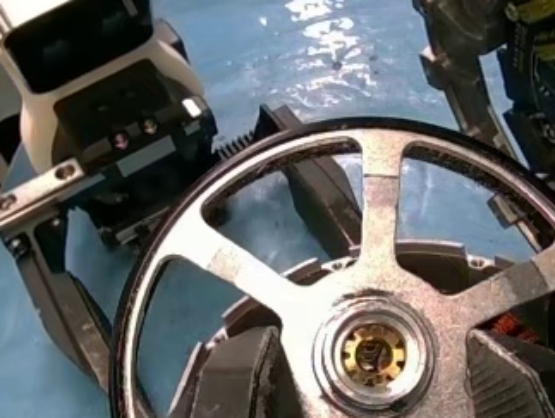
Query: At what distance from the camera does the spot at x=511, y=186 appear? Give it in m.
Result: 0.107m.
Query: Estimate the camera's range to the spot at x=136, y=325. Give it in m.
Result: 0.103m.
Query: Quick one: depth of the spot at x=234, y=264? Give it in m.
Result: 0.102m.
Query: I want to know how far the spot at x=234, y=264 is from the spot at x=40, y=255. Give it in m.
Result: 0.123m.
